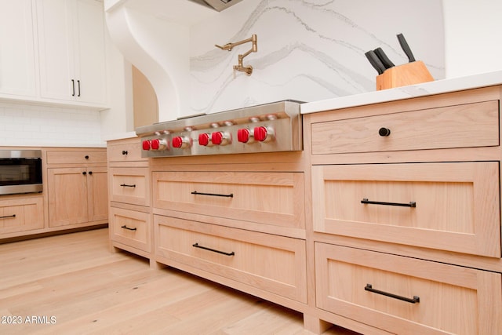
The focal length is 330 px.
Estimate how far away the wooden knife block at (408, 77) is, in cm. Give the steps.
Edge pixels: (376, 79), (429, 70)
Physical size ~ 18.3 cm
Size in pixels = sqrt((429 - 376)**2 + (79 - 70)**2) = 54 px
Depth = focal length * physical size / size in pixels = 330 * 18.3 / 54 = 111.8 cm
